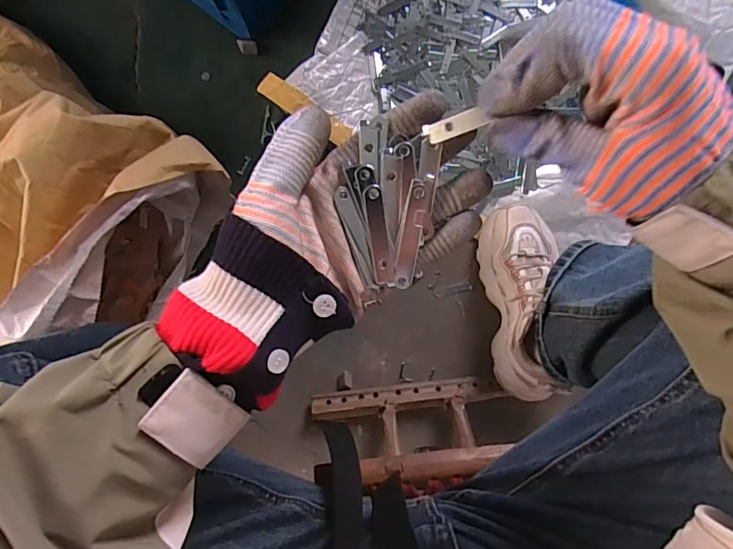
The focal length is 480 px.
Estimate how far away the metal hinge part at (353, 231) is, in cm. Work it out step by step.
Endpoints: (340, 186), (375, 289)
Real size: about 5.7 cm
Apparent size = sqrt((375 - 340)^2 + (289 - 186)^2) = 109 px
Distance = focal length * real size / apparent size = 480 * 5.7 / 109 = 25.1 cm
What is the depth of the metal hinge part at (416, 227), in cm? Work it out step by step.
Endpoints: (426, 178), (399, 288)
Real size: about 5.9 cm
Apparent size = sqrt((426 - 399)^2 + (288 - 178)^2) = 113 px
Distance = focal length * real size / apparent size = 480 * 5.9 / 113 = 25.1 cm
